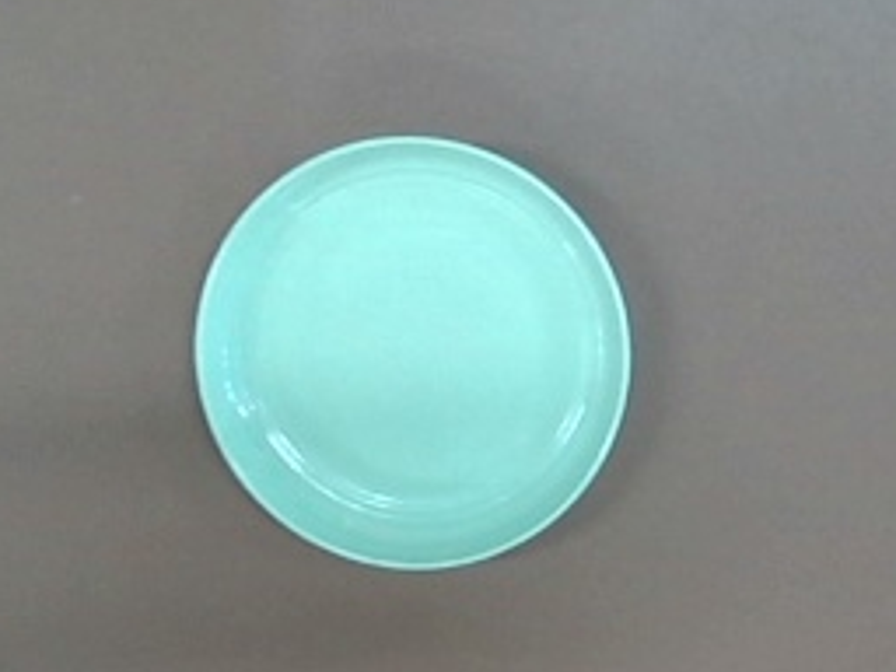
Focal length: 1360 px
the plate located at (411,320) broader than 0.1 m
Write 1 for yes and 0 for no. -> 1
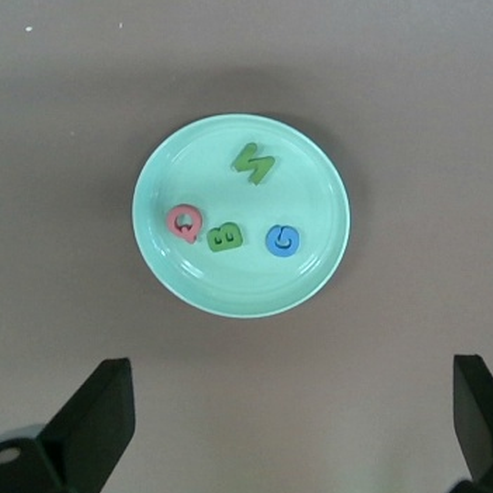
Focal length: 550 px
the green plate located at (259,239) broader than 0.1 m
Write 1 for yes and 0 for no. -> 1
